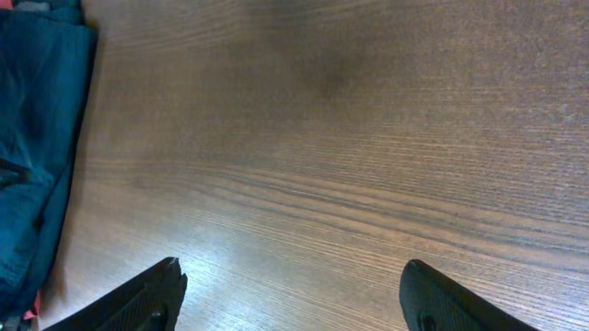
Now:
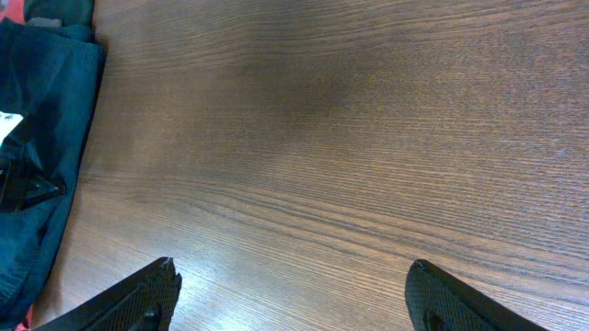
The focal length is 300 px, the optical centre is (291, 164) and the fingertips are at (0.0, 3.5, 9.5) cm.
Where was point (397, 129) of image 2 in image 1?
[397, 102]
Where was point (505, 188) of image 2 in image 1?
[511, 158]
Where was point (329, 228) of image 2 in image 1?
[330, 206]
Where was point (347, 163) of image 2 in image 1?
[346, 139]
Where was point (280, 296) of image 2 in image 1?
[281, 276]
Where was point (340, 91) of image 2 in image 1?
[338, 65]
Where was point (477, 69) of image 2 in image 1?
[481, 34]
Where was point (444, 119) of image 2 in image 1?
[446, 89]
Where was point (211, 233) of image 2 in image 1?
[211, 216]
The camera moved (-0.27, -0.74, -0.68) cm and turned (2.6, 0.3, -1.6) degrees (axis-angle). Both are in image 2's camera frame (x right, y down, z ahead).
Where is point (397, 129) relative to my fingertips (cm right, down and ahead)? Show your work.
Same point in image 1: (397, 102)
Lens distortion: small, but the shift is too small to rely on once the turn is undone
Depth by eye ≈ 23.3 cm
Right of the camera = (x - centre x) * depth / focal length = (397 - 291) * 23.3 / 300 = 8.2 cm
Down from the camera = (y - centre y) * depth / focal length = (129 - 164) * 23.3 / 300 = -2.7 cm
From the fingertips = (right, down, depth) - fingertips = (8.2, -2.7, 23.3) - (0.0, 3.5, 9.5) = (8.2, -6.2, 13.8) cm
If I closed now, would that point be between the fingertips? no
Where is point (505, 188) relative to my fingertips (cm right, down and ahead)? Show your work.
Same point in image 1: (511, 158)
Lens distortion: small, but the shift is too small to rely on once the turn is undone
Depth by eye ≈ 19.4 cm
Right of the camera ≈ 14.0 cm
Down from the camera ≈ 1.6 cm
From the fingertips = (right, down, depth) - fingertips = (14.0, 1.6, 19.4) - (0.0, 3.5, 9.5) = (14.0, -1.9, 9.9) cm
If I closed now, would that point be between the fingertips? no
